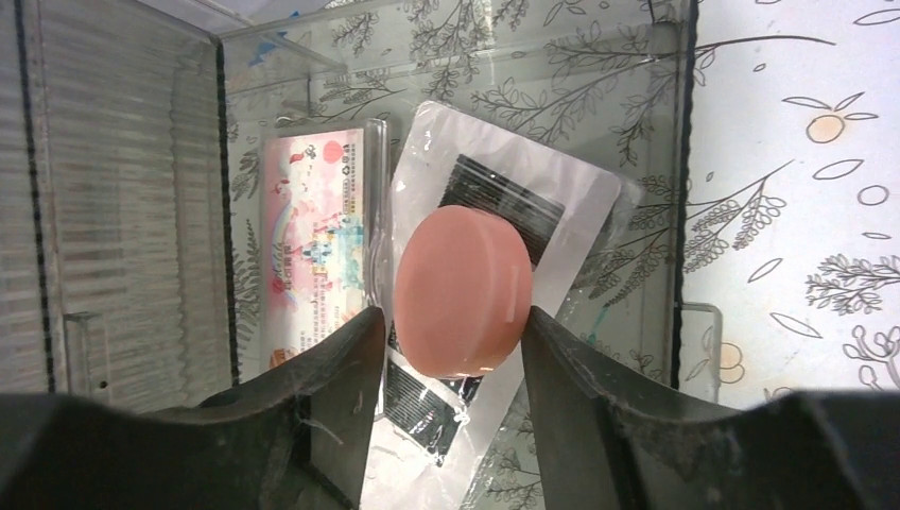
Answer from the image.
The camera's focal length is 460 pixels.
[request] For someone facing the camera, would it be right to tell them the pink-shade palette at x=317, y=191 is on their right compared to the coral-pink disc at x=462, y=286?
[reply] Yes
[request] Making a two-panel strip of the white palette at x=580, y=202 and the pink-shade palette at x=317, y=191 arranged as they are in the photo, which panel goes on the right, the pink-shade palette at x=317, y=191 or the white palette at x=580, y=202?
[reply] The white palette
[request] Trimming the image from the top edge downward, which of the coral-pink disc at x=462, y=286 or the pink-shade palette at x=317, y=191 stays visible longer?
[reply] The coral-pink disc
